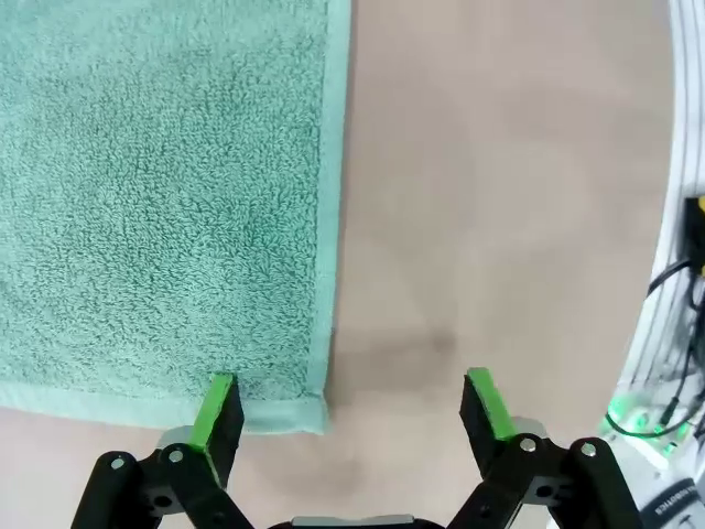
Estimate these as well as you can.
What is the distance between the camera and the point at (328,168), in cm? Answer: Around 12.9 cm
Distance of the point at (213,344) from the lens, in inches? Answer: Around 5.6 in
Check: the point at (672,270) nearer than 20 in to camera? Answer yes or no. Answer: Yes
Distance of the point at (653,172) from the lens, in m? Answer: Around 0.143 m
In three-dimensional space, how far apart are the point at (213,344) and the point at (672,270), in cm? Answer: Around 43.0 cm
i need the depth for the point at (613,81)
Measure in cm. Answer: Around 12.9 cm
